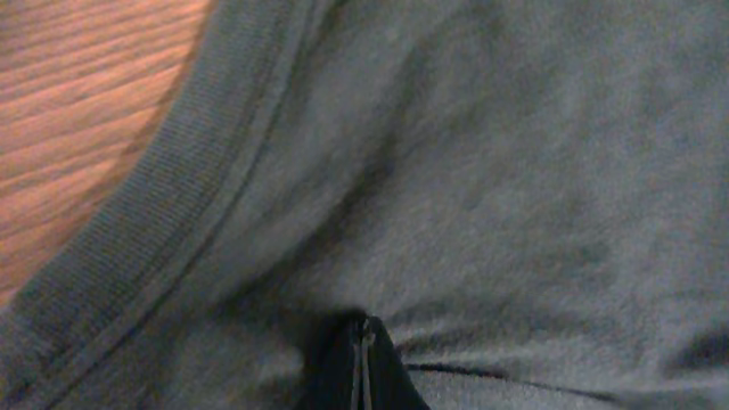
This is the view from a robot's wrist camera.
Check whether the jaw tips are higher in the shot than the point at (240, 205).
Nope.

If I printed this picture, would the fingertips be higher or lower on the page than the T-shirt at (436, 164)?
Lower.

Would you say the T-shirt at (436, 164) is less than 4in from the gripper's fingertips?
Yep.

